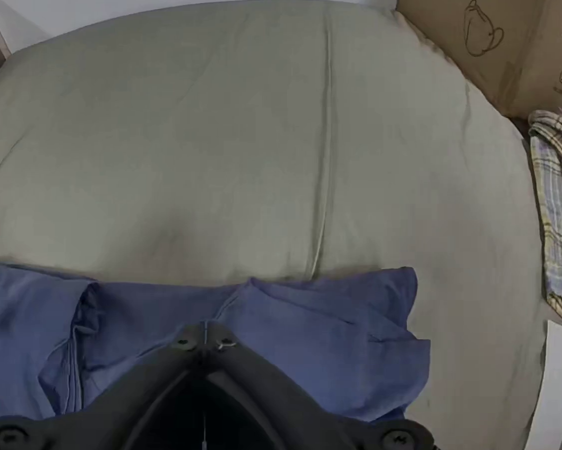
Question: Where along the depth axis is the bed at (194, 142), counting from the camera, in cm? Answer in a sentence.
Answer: From where the picture was taken, the bed at (194, 142) is about 32.5 cm away.

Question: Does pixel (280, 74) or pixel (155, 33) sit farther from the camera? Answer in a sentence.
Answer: Seen from the camera, of pixel (280, 74) and pixel (155, 33) the further one is pixel (155, 33).

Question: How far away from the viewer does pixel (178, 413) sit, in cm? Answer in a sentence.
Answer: From the viewpoint of this photo, pixel (178, 413) is 6.9 cm away.

